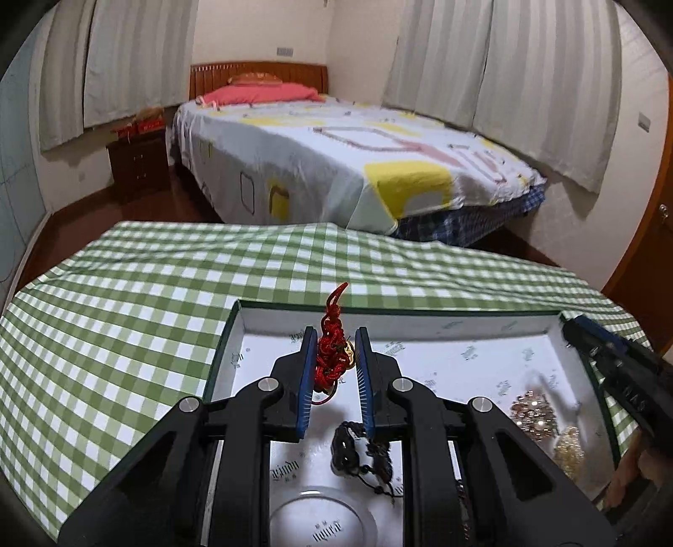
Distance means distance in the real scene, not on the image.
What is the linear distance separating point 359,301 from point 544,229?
1581mm

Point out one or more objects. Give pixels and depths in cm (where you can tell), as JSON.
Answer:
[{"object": "white-lined tray", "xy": [421, 326], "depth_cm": 19.7}, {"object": "dark bead bracelet", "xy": [360, 452]}, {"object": "red knotted-cord charm", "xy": [331, 358]}, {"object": "pale bangle", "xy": [322, 522]}]

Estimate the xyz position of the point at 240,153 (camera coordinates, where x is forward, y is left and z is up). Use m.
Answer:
(0.605, 0.256, 0.314)

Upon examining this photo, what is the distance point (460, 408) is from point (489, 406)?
10mm

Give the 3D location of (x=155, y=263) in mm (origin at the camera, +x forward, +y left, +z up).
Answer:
(238, 202, 9)

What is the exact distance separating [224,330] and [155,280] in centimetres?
13.1

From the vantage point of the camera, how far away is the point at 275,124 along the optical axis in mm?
554

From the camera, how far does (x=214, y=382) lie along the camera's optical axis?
5.19 inches

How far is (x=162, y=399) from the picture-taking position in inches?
5.43

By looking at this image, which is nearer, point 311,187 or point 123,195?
point 311,187

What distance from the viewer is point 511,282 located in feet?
1.05

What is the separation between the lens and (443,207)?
0.45 m

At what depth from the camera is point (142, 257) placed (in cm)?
25.1

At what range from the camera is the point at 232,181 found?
70.5cm

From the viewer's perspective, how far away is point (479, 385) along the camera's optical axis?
174 millimetres

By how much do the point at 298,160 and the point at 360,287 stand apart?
0.964 feet

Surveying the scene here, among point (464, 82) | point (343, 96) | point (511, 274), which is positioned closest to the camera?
point (511, 274)

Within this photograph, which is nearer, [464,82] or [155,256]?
[155,256]
